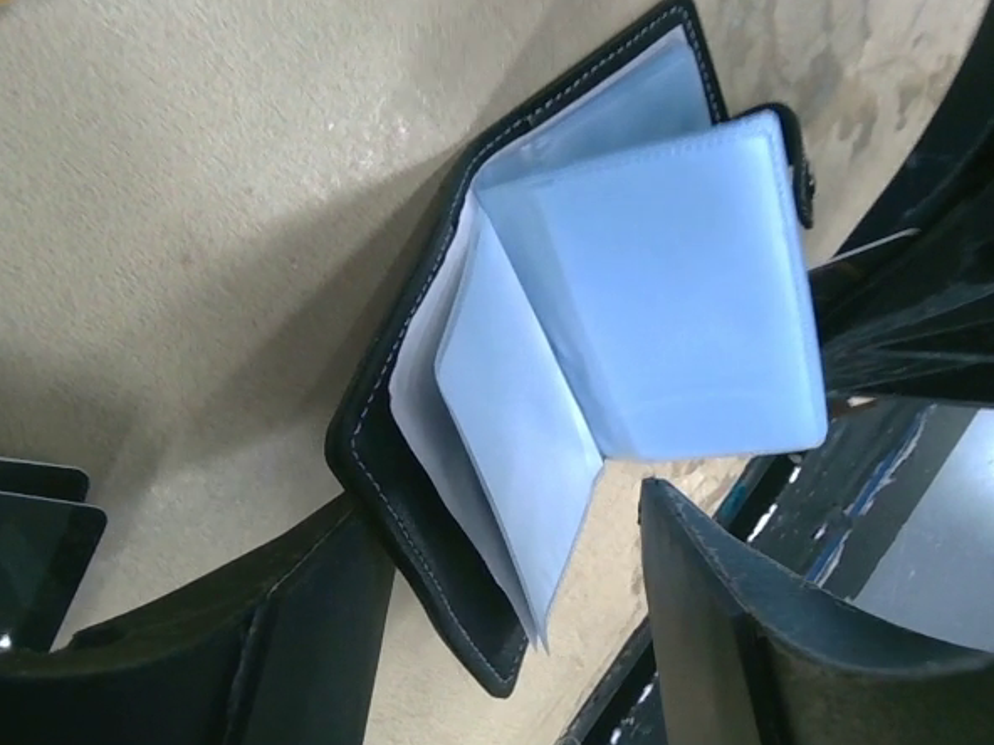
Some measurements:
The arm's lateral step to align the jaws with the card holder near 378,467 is 1 inch to the left.
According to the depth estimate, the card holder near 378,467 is 5 inches from the camera.
